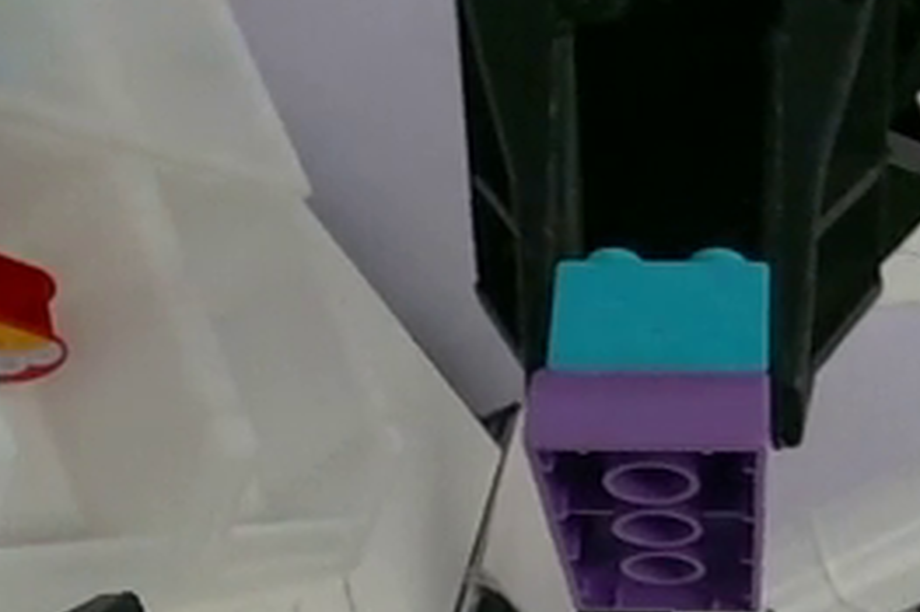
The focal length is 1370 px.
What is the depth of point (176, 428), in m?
0.535
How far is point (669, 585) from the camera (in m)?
0.219
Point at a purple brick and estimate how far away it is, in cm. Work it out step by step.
Position in the image: (645, 456)
Endpoints: (542, 490), (759, 494)
Apparent span = √((759 - 542)² + (494 - 490)²) = 217 px
True span ≈ 3.1 cm
Depth = focal length · true span / apparent span = 1370 · 3.1 / 217 = 19.6 cm
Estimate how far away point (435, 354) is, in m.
0.926
